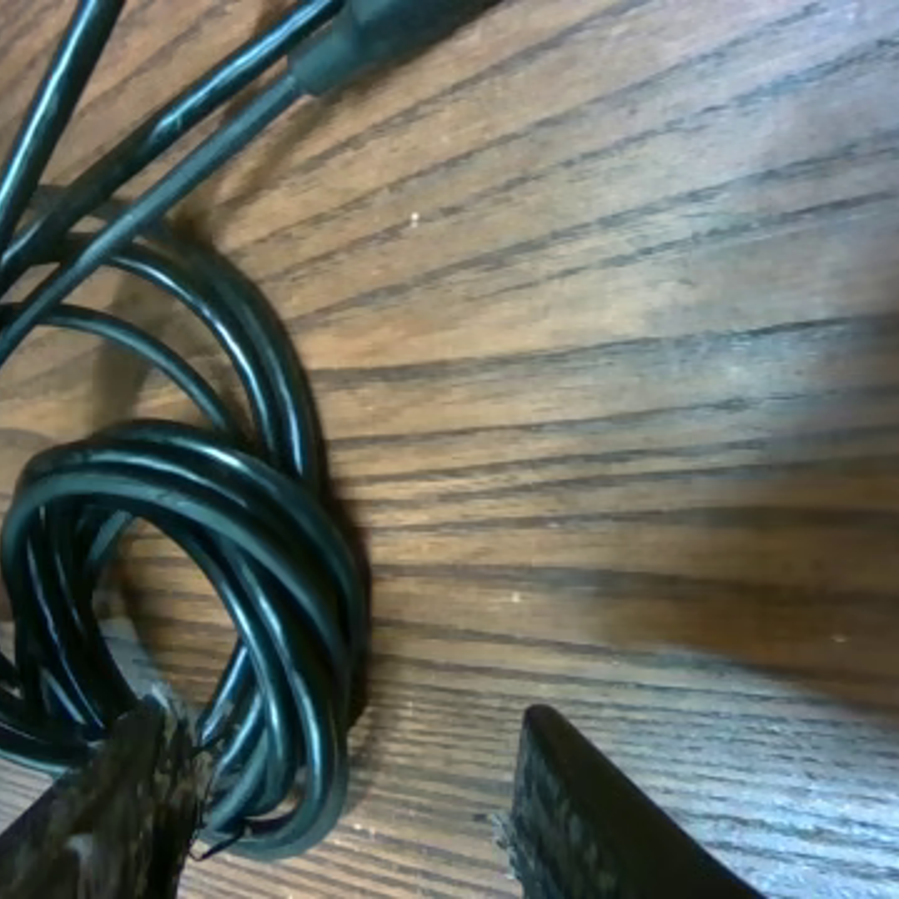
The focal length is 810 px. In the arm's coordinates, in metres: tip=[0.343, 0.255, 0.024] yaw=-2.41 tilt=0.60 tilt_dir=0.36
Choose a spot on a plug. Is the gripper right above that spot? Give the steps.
Plug: pixel (375, 46)
Where the gripper would land: (484, 634)
Offset right in the picture ≈ -0.017 m
Offset up in the picture ≈ 0.083 m
Picture right, in the arm's axes = (cos(yaw), sin(yaw)) = (cos(-2.41), sin(-2.41)) = (-0.744, -0.668)
Picture up, in the arm's axes = (-sin(yaw), cos(yaw)) = (0.668, -0.744)
Move = offset right × picture right + offset up × picture up = -0.017 × (-0.744, -0.668) + 0.083 × (0.668, -0.744) = (0.068, -0.050) m
Goal = tip + move = (0.343, 0.255) + (0.068, -0.050) = (0.411, 0.205) m
Distance to move = √(0.068² + (-0.050)²) = 0.084 m
Lined up (within 0.02 m)? 0.084 ≥ 0.02, so no
